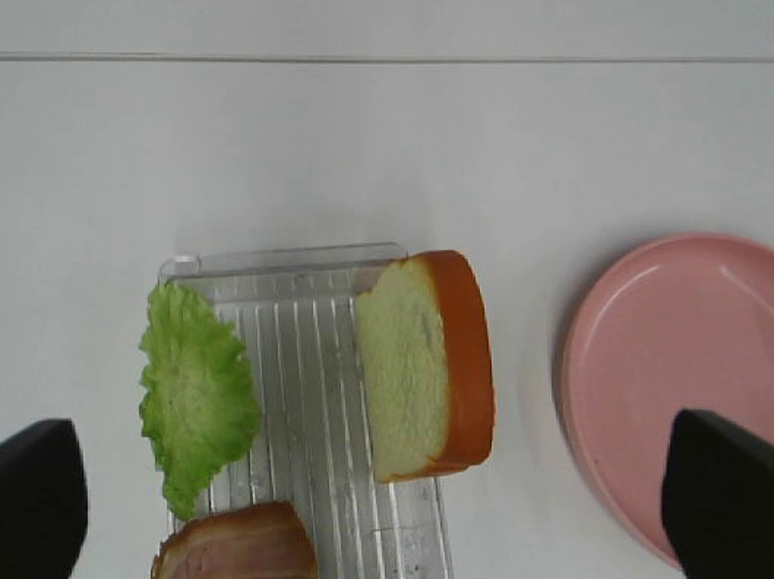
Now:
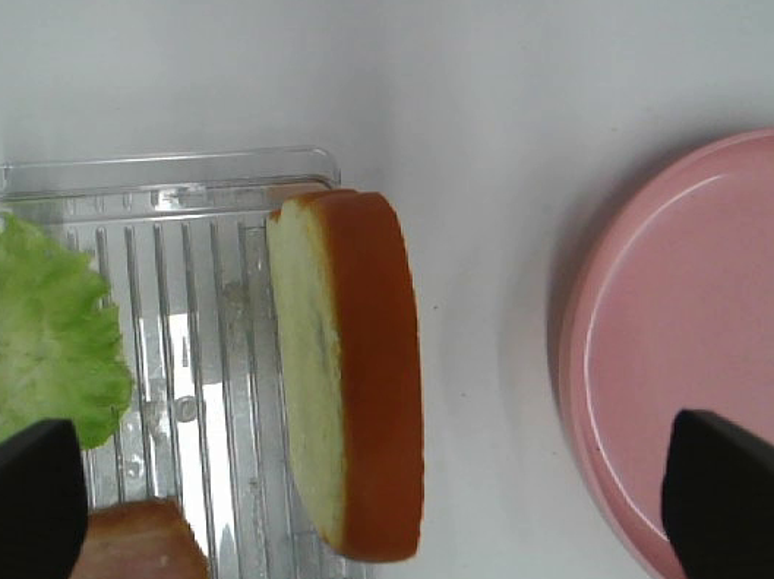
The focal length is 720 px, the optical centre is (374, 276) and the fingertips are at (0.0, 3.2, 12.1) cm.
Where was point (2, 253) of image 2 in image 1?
[188, 316]
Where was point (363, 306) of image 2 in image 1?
[455, 298]
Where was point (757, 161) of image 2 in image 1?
[679, 256]
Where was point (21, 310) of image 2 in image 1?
[195, 356]
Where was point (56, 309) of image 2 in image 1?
[213, 359]
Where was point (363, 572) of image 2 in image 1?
[434, 555]
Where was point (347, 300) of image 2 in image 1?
[445, 297]
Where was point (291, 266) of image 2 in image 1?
[392, 304]
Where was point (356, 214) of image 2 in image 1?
[442, 257]
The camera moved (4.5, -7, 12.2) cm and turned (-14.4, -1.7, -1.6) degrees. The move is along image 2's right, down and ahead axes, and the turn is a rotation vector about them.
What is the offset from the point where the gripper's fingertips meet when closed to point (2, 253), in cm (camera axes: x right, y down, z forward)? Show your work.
Same point in image 1: (188, 316)
Lens distortion: small
Corrected for the turn = (188, 316) rotated by (14.4, 1.7, 1.6) degrees = (209, 129)
Parallax in x = 209 - 2 = 207 px
Pixels from centre = 209 - 374 = -165 px
Depth = (focal length × move right - pixels from centre × move ahead) / parallax = (720 × 4.5 - (-165) × 12.2) / 207 = (3240 - (-2013)) / 207 = 5253 / 207 = 25.4 cm
Right of the camera = (x - centre x) × depth / focal length = (2 - 374) × 25.4 / 720 = -13.1 cm
Down from the camera = (y - centre y) × depth / focal length = (253 - 276) × 25.4 / 720 = -0.8 cm
Offset = (right, down, depth) - fingertips = (-13.1, -0.8, 25.4) - (0.0, 3.2, 12.1) = (-13.1, -4.0, 13.3) cm
Between the fingers? no
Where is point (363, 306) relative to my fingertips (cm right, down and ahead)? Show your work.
Same point in image 1: (455, 298)
Lens distortion: small
Corrected for the turn = (455, 298) rotated by (14.4, 1.7, 1.6) degrees = (481, 117)
Parallax in y = 117 - 306 = -189 px
Pixels from centre = 117 - 276 = -159 px
Depth = (focal length × move down - pixels from centre × move ahead) / parallax = (720 × (-7) - (-159) × 12.2) / (-189) = (-5040 - (-1939.8)) / (-189) = -3100.2 / (-189) = 16.4 cm
Right of the camera = (x - centre x) × depth / focal length = (363 - 374) × 16.4 / 720 = -0.3 cm
Down from the camera = (y - centre y) × depth / focal length = (306 - 276) × 16.4 / 720 = 0.7 cm
Offset = (right, down, depth) - fingertips = (-0.3, 0.7, 16.4) - (0.0, 3.2, 12.1) = (-0.3, -2.5, 4.3) cm
Between the fingers? no
